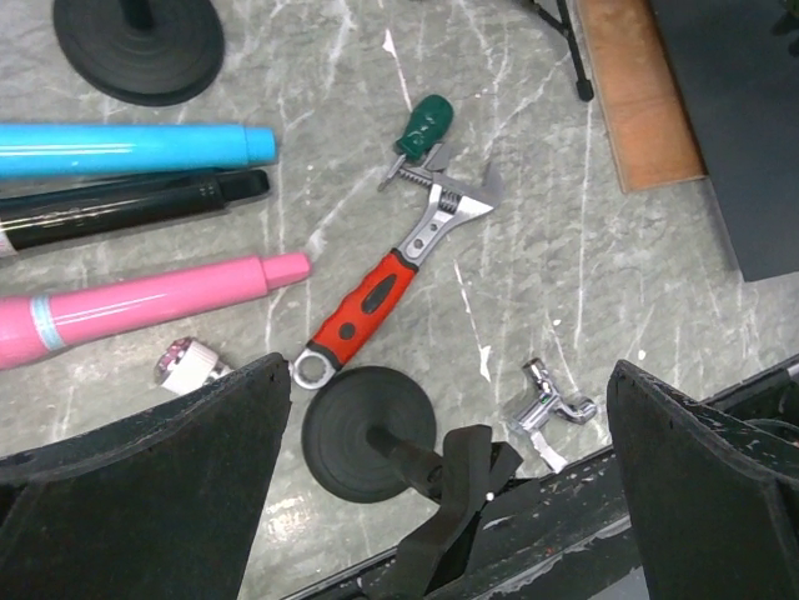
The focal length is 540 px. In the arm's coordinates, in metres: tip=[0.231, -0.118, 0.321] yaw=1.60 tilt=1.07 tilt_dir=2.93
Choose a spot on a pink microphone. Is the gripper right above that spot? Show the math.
Pink microphone: pixel (3, 331)
Going straight down, the gripper lands at: (312, 369)
Gap right in the image ≈ -0.188 m
Gap up in the image ≈ 0.021 m
Image right, in the arm's axes = (cos(yaw), sin(yaw)) = (cos(1.60), sin(1.60)) = (-0.029, 1.000)
Image up, in the arm's axes = (-sin(yaw), cos(yaw)) = (-1.000, -0.029)
Move = gap right × image right + gap up × image up = -0.188 × (-0.029, 1.000) + 0.021 × (-1.000, -0.029) = (-0.016, -0.189) m
Target = tip + move = (0.231, -0.118) + (-0.016, -0.189) = (0.215, -0.307) m
Distance to move = √((-0.016)² + (-0.189)²) = 0.190 m
Lined up (within 0.02 m)? 0.190 ≥ 0.02, so no
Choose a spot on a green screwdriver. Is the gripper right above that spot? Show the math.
Green screwdriver: pixel (433, 111)
Going straight down, the gripper lands at: (312, 369)
Gap right in the image ≈ 0.087 m
Gap up in the image ≈ 0.218 m
Image right, in the arm's axes = (cos(yaw), sin(yaw)) = (cos(1.60), sin(1.60)) = (-0.029, 1.000)
Image up, in the arm's axes = (-sin(yaw), cos(yaw)) = (-1.000, -0.029)
Move = gap right × image right + gap up × image up = 0.087 × (-0.029, 1.000) + 0.218 × (-1.000, -0.029) = (-0.221, 0.081) m
Target = tip + move = (0.231, -0.118) + (-0.221, 0.081) = (0.010, -0.037) m
Distance to move = √((-0.221)² + 0.081²) = 0.235 m
Lined up (within 0.02 m)? 0.235 ≥ 0.02, so no
